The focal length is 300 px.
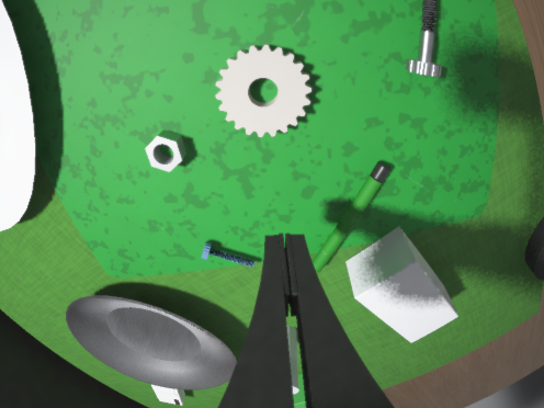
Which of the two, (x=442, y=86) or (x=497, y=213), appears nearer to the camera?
(x=442, y=86)

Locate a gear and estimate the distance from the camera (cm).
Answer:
(257,110), 14.6 cm

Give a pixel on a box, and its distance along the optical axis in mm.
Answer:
[400,286], 178 mm

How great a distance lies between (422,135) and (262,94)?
9.5cm

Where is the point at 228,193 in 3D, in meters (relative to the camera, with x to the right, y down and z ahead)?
(-0.026, -0.006, 0.183)

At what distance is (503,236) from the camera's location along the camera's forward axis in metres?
0.205

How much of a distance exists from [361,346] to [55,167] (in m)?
0.318

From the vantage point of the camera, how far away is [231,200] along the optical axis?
186 millimetres

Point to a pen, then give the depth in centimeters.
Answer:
(352,214), 18.0 centimeters

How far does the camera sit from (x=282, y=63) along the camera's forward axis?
0.133 m

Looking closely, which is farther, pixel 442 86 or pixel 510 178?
pixel 510 178

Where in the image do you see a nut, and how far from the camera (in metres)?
(161,158), 0.165 metres

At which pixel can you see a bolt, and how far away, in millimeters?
[225,256], 201 millimeters

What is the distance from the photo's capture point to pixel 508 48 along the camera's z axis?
12.7 cm

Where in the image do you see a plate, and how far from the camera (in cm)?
(149,343), 28.1 cm

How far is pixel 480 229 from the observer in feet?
0.657

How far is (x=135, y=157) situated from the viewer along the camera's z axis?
17.0 cm

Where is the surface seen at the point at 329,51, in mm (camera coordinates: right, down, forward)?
(29, -76, 137)

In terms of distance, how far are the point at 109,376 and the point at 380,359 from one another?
38.6 centimetres

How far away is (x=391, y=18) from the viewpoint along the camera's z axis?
0.125 m

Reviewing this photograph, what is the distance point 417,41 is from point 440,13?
22mm

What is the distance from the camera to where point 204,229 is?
0.199 meters
